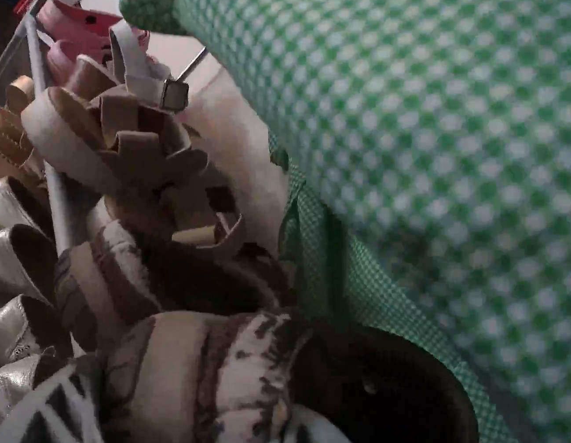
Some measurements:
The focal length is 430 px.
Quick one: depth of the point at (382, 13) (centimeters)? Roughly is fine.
12
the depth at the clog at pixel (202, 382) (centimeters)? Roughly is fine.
10
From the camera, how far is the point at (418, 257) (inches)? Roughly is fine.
4
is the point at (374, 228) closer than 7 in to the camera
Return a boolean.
true
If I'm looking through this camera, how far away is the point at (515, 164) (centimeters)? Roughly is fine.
9
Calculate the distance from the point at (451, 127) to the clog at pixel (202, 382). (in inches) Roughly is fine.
3
